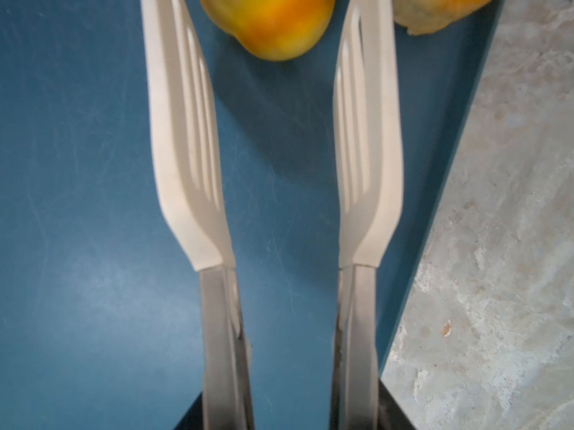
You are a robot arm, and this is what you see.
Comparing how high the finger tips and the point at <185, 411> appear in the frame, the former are higher.
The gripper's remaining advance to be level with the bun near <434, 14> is 0.065 m.
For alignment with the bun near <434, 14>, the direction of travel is right.
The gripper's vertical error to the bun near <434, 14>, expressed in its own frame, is 0.117 m up.
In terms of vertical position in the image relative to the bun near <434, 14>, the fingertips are further down.
